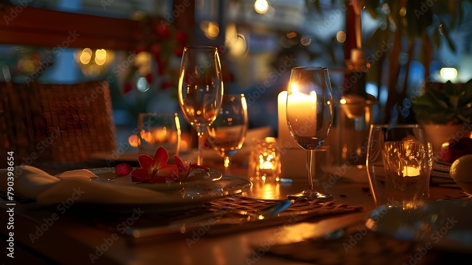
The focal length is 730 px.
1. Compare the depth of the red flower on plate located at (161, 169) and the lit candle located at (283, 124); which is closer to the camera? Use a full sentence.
The red flower on plate located at (161, 169) and the lit candle located at (283, 124) differ in depth, and the closer of them is the red flower on plate.
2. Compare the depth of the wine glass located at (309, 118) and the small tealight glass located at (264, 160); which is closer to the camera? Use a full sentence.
The wine glass located at (309, 118) and the small tealight glass located at (264, 160) differ in depth, and the closer of them is the wine glass.
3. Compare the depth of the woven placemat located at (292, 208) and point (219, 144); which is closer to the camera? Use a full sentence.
The woven placemat located at (292, 208) and point (219, 144) differ in depth, and the closer of them is the woven placemat located at (292, 208).
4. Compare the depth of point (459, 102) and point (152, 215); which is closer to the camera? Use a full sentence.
Point (459, 102) and point (152, 215) differ in depth, and the closer of them is point (152, 215).
